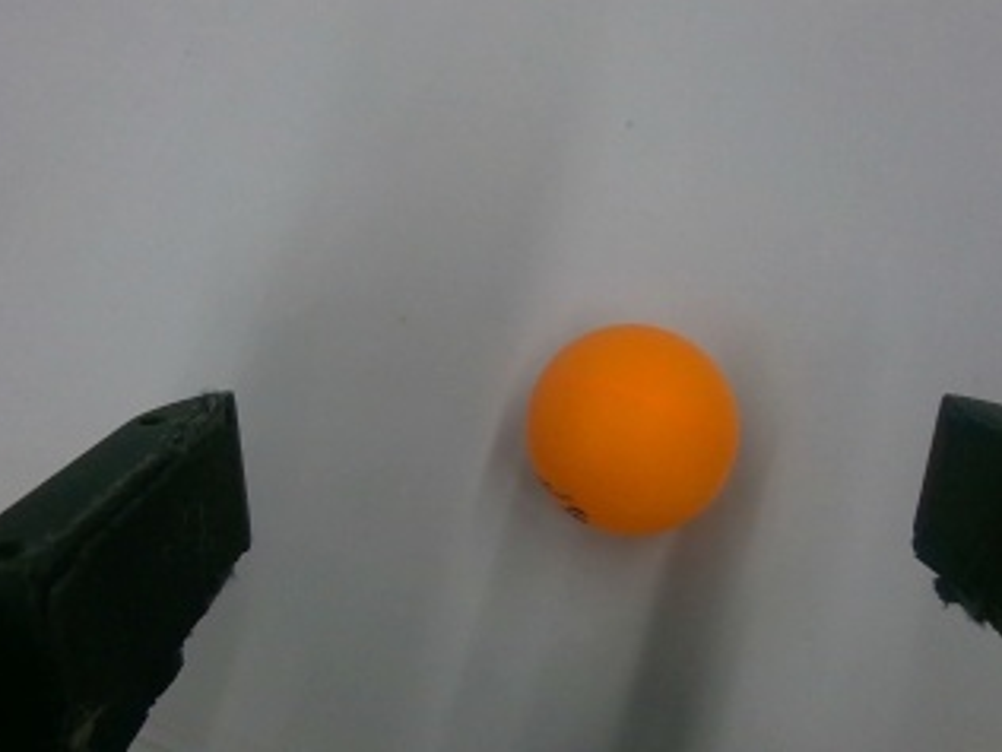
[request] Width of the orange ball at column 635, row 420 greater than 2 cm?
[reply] yes
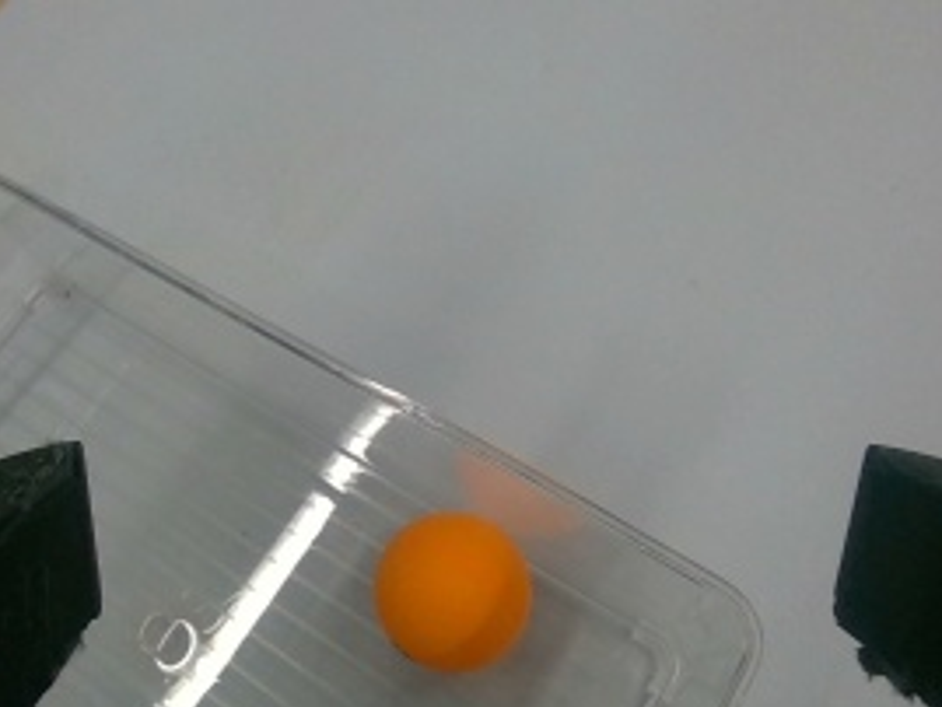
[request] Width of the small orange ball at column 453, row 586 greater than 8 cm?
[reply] no
